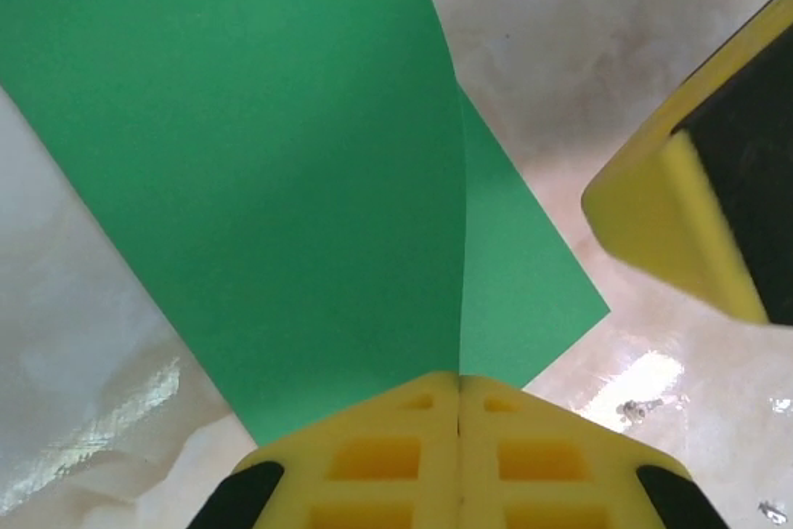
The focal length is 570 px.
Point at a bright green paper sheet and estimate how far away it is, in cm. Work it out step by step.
Location: (224, 55)
Edges: (89, 207), (435, 17)
Size in the image = sqrt((435 - 89)**2 + (207 - 17)**2) = 395 px
Physical size ~ 10.0 cm
Distance = focal length * physical size / size in the image = 570 * 10.0 / 395 = 14.4 cm
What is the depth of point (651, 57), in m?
0.179
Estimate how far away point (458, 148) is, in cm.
15.8
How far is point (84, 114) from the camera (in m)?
0.134
